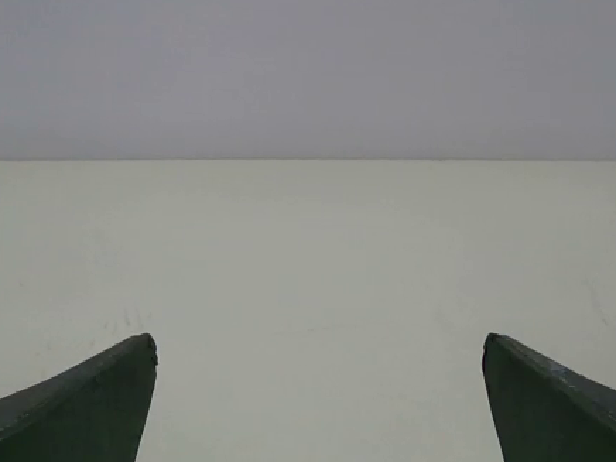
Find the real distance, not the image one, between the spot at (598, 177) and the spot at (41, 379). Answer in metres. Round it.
0.80m.

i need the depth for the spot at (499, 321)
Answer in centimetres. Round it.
62cm.

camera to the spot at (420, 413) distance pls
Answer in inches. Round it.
20in.

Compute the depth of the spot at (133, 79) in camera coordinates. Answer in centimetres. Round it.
59cm.

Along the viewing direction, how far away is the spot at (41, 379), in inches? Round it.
19in.

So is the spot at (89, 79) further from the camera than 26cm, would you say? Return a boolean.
True

